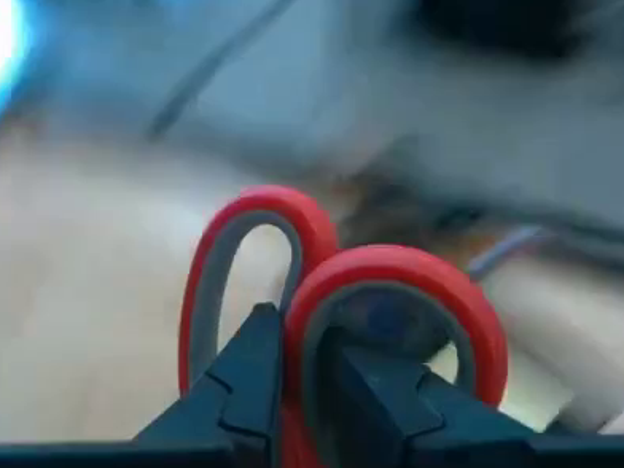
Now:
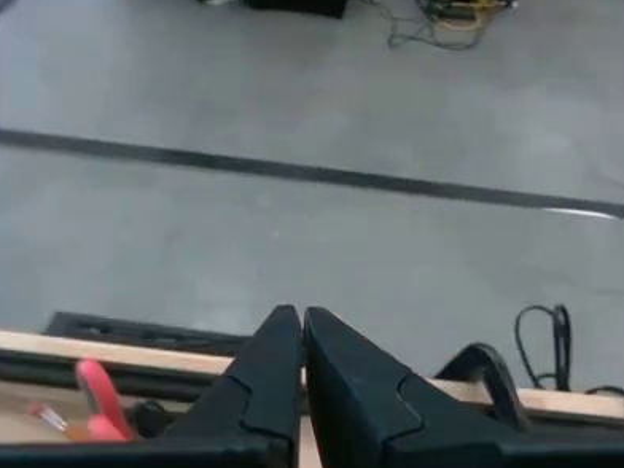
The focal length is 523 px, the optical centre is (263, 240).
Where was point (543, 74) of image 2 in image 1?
out of view
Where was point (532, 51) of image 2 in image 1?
out of view
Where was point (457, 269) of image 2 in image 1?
out of view
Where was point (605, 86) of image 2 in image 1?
out of view
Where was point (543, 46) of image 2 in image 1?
out of view
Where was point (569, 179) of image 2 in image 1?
out of view
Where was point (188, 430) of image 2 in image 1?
on the gripper
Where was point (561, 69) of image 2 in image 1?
out of view
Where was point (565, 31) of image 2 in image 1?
out of view
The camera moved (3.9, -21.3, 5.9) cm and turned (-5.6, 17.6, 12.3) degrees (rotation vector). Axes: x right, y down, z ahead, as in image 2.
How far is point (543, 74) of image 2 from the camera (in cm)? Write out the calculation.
Same point in image 1: out of view, so can't triangulate
Estimated depth: about 244.2 cm
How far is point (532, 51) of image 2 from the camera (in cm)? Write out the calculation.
Same point in image 1: out of view, so can't triangulate
Estimated depth: about 255.3 cm
